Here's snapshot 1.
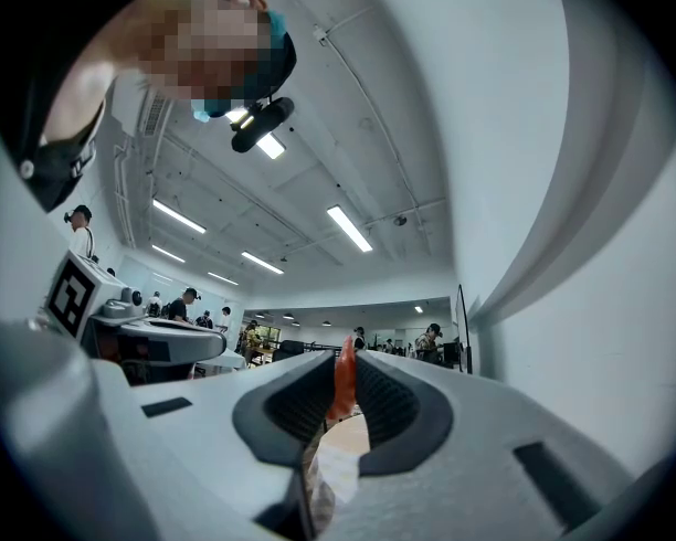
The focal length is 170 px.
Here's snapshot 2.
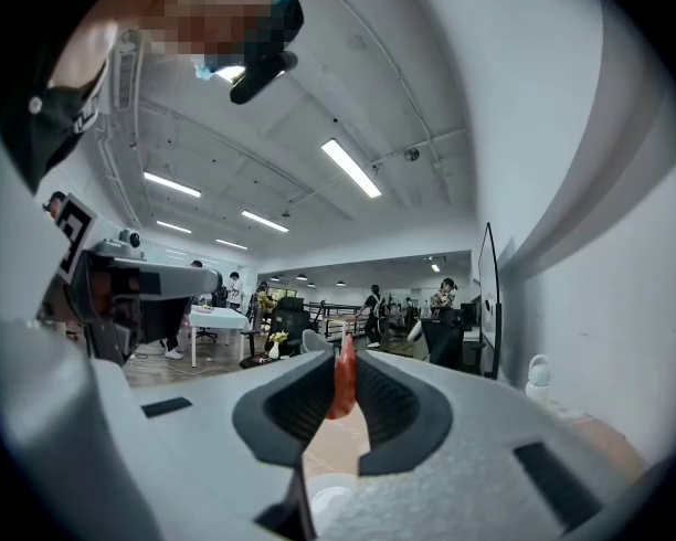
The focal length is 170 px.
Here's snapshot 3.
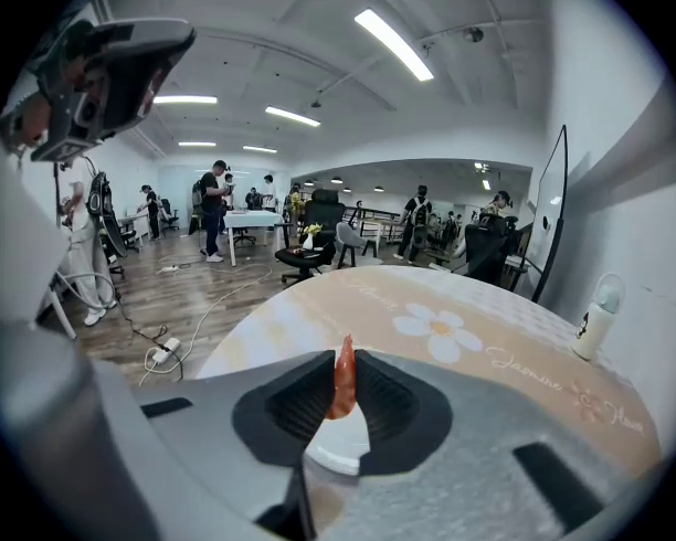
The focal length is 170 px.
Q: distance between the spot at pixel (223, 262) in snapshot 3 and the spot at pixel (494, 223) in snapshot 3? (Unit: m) Approx. 3.44m.
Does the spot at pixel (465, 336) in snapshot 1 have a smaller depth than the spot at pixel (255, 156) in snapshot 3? Yes.
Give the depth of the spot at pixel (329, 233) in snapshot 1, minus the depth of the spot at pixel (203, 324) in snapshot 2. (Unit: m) 1.75m.
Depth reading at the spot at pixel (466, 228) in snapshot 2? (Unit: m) Approx. 2.42m.
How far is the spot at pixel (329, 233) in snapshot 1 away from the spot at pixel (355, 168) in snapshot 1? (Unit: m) Approx. 1.72m.
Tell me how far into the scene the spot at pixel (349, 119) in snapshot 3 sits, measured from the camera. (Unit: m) Approx. 3.58m.
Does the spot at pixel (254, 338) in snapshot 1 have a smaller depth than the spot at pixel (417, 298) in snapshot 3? No.
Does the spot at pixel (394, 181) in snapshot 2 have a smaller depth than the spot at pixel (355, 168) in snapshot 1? No.
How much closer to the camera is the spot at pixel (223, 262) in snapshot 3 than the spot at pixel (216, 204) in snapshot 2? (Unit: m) 1.94m.
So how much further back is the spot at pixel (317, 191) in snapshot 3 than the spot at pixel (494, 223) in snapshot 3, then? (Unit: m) Approx. 0.81m.
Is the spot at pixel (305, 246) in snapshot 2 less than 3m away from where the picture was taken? No.
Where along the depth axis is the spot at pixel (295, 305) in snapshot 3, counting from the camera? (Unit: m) Approx. 0.33m.
